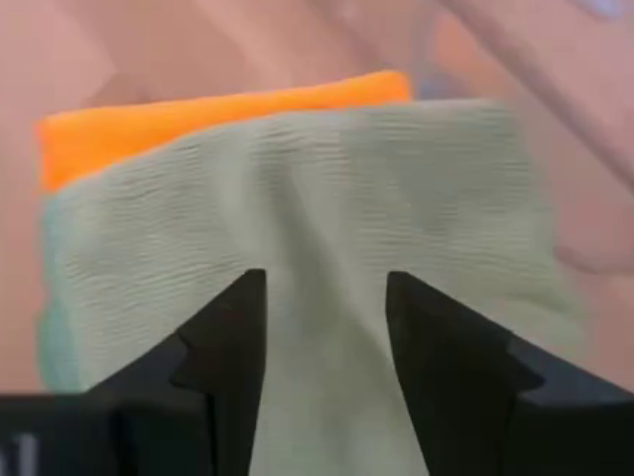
Cropping away the half of the image without the part of the orange towel at x=202, y=111, which half would be kept, left or right?
a. right
b. left
b.
Someone directly in front of the camera, looking back at it, wants to face the orange towel at x=202, y=111. Should they turn left or right?
a. right
b. left
a.
